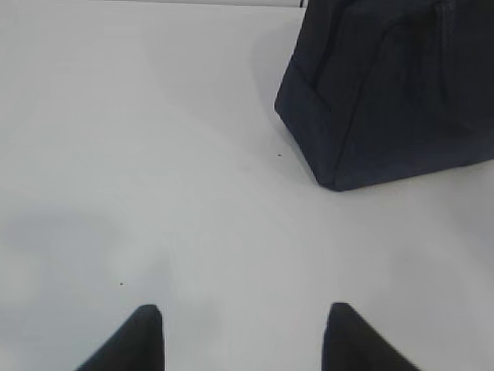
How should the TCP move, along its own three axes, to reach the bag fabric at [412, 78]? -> right by 12.8 cm, up by 2.9 cm, forward by 28.1 cm
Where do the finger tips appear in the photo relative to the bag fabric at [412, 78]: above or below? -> below
